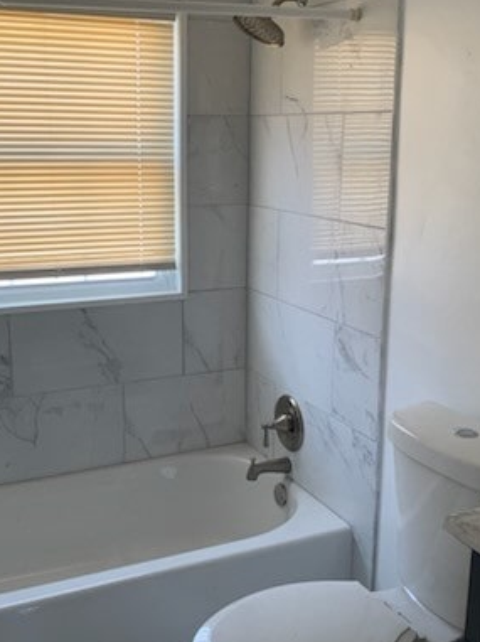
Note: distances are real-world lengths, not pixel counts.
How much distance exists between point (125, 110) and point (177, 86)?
20 cm

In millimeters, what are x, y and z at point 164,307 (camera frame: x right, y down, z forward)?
(-277, -49, 2899)

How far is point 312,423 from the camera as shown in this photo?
2669 mm

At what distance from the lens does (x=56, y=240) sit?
2.73m

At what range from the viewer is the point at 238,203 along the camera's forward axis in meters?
2.95

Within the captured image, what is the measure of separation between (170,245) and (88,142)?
1.54ft

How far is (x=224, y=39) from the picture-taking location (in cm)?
280

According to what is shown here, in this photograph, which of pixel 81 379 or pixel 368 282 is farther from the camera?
pixel 81 379

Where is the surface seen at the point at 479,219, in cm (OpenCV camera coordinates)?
(56, -24, 187)

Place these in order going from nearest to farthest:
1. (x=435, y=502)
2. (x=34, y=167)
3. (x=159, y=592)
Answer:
1. (x=435, y=502)
2. (x=159, y=592)
3. (x=34, y=167)

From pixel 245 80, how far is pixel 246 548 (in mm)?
1626

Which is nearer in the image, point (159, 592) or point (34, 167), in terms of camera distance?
point (159, 592)

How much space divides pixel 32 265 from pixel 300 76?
1089 mm

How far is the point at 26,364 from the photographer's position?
8.89 ft

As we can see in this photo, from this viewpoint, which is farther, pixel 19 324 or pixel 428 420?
pixel 19 324

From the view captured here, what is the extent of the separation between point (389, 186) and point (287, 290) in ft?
2.21

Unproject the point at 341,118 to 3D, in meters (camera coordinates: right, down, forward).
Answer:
(0.30, -0.60, 2.36)

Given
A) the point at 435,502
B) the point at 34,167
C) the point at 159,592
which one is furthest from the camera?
the point at 34,167

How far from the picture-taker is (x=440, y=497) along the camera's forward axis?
5.63 feet

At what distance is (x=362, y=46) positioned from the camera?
2.23 m

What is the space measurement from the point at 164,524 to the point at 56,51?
172cm

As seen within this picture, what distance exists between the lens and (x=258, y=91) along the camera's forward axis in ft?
9.25

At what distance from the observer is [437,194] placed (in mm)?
2005
